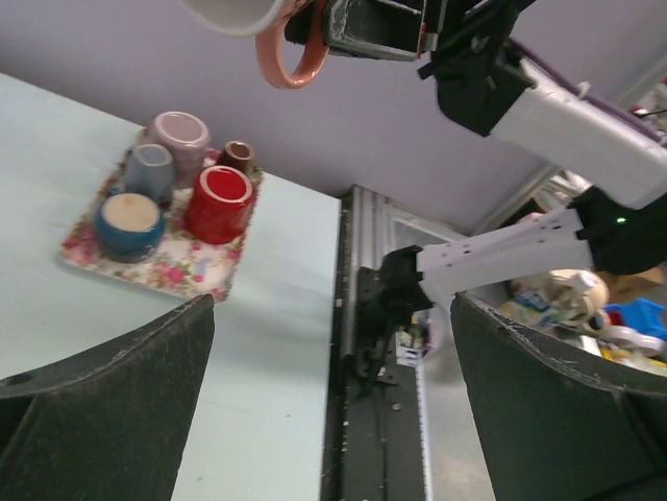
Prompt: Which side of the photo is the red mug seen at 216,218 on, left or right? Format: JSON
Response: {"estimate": "left"}

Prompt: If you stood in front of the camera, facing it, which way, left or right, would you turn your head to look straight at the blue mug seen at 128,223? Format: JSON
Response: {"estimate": "right"}

